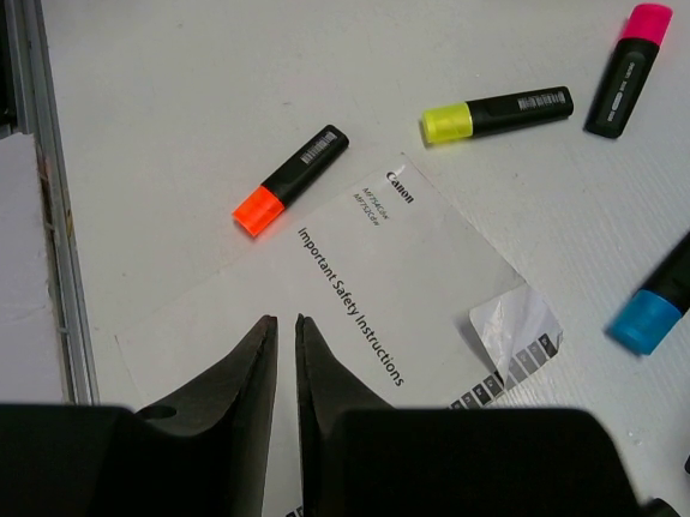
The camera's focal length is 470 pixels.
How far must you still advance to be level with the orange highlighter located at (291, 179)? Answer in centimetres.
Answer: 19.8 centimetres
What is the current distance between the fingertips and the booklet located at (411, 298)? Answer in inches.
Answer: 6.9 inches
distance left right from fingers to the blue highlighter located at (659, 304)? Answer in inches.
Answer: right by 8.7 inches
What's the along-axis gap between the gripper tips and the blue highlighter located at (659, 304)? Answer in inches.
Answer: 3.4 inches
